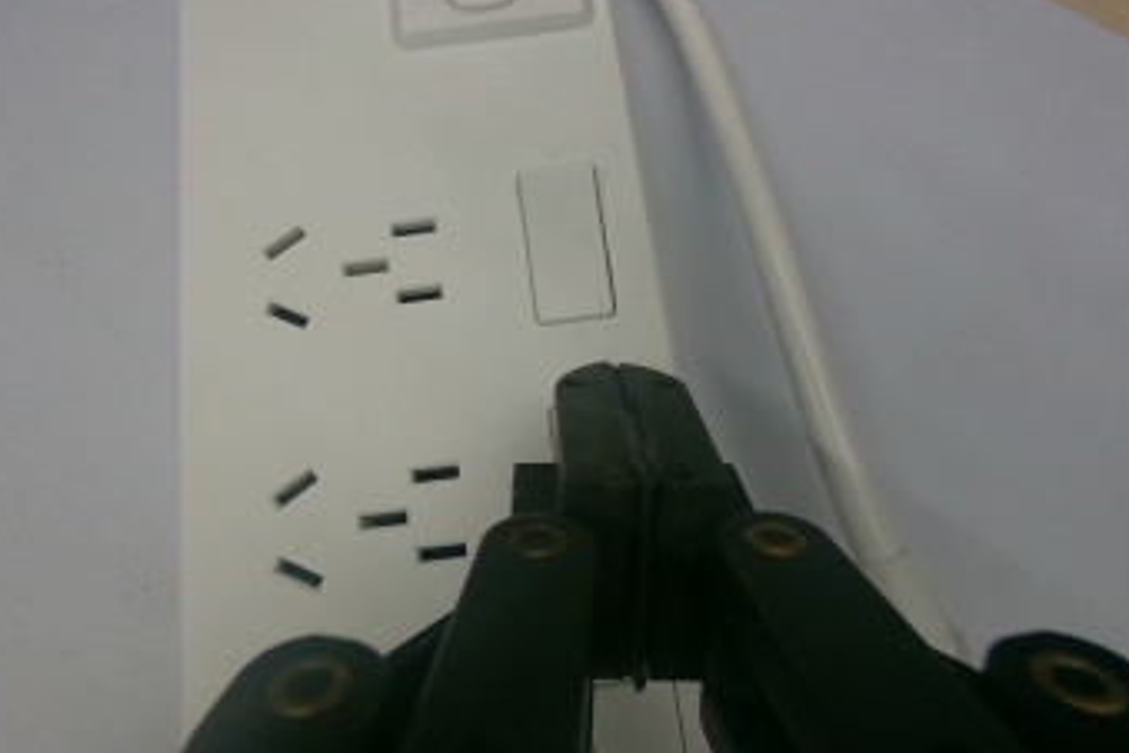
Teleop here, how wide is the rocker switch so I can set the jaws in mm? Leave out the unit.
13
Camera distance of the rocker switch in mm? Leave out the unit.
126
